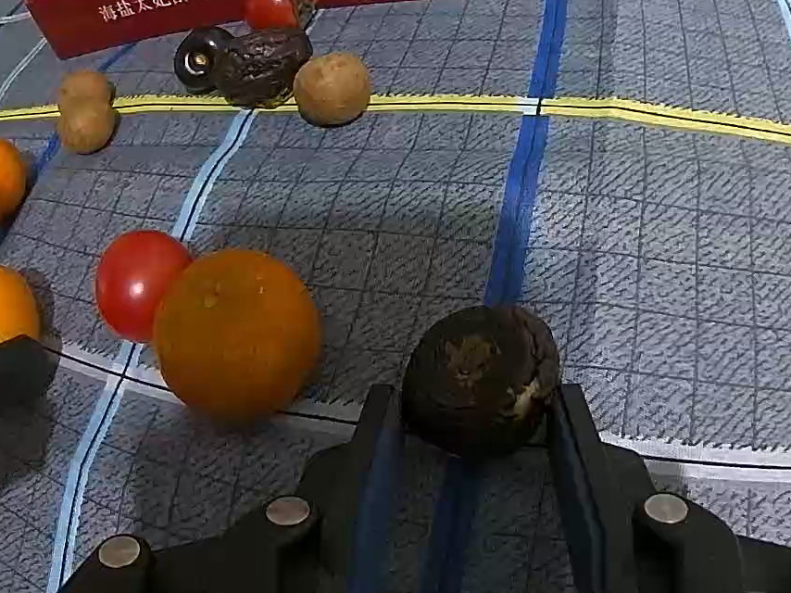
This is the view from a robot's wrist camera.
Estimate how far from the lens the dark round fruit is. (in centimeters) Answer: 11.2 centimetres
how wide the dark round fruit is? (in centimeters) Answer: 3.0 centimetres
